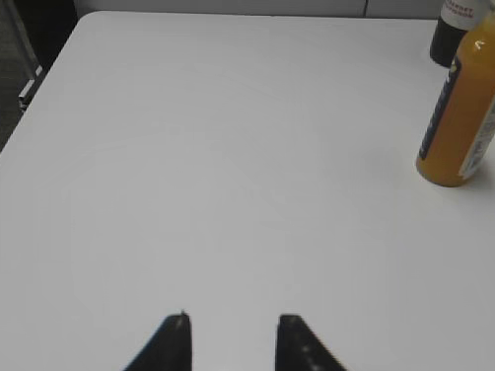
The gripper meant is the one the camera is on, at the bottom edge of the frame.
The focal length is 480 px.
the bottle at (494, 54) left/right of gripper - Right
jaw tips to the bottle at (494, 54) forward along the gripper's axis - 0.286 m
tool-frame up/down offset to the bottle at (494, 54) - 0.063 m up
